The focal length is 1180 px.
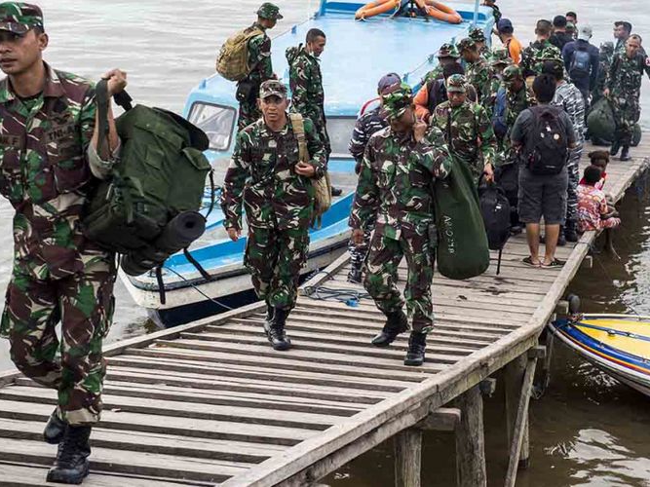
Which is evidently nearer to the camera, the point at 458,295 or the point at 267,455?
the point at 267,455

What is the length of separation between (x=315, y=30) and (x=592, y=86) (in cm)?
658

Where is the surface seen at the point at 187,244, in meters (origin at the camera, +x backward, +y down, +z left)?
(-5.05, 0.01, 0.59)

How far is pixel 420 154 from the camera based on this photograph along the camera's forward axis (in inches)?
287

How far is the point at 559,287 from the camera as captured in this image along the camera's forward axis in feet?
32.9

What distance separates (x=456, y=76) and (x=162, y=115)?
16.7 ft

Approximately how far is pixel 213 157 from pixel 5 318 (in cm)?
746

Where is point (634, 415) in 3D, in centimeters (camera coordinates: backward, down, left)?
(-1060, 154, -277)

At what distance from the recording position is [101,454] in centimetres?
558

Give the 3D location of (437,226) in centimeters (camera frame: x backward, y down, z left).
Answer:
(-744, -11, -70)

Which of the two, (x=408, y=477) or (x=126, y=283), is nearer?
(x=408, y=477)

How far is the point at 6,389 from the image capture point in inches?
265

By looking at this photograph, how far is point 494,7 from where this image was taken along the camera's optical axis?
16803mm

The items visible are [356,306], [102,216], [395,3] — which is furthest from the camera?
[395,3]

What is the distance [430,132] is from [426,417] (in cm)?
177

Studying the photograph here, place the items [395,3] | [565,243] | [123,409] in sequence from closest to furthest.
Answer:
[123,409]
[565,243]
[395,3]

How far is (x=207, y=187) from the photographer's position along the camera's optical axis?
1179cm

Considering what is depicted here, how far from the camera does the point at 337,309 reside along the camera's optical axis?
30.7 ft

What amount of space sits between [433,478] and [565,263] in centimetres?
258

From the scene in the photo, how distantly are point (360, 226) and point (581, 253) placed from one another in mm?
3655

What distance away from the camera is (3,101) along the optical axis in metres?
4.93

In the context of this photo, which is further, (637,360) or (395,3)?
(395,3)

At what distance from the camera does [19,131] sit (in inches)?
194
